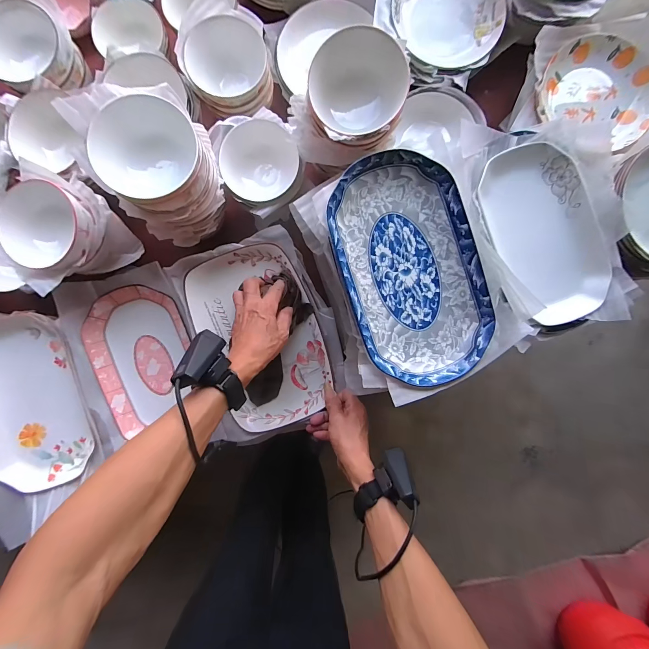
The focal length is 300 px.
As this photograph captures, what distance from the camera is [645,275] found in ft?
1.76

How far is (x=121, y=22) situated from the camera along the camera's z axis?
512 millimetres

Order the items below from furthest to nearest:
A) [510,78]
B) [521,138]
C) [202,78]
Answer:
[510,78] > [202,78] > [521,138]

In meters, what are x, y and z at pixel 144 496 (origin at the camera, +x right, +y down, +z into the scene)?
(-0.160, 0.153, 0.266)

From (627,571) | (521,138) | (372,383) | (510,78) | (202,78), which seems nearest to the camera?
(372,383)

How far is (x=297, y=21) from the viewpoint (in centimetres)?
53.1

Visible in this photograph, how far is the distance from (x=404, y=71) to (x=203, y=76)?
33.9 cm

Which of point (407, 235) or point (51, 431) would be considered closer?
point (407, 235)

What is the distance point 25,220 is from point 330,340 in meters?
0.51

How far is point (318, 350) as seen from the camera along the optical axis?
0.52 metres

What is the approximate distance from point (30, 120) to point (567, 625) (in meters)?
2.10

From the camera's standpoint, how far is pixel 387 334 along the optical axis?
1.443 feet

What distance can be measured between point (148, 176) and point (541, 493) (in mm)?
1585

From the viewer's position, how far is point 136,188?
0.40m

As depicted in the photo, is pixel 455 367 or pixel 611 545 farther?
pixel 611 545

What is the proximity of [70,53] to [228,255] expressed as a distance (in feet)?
1.35

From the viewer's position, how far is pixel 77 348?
518 mm

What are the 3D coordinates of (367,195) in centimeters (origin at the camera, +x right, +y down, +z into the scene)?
(6.2, -18.7, 43.2)

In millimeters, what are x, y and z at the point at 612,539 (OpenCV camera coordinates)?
(1095, 818, 1134)

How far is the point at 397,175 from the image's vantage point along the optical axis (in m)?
0.43

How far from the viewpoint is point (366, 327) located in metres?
0.42

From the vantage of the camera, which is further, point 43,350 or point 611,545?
point 611,545

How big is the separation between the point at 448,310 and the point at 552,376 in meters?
1.29
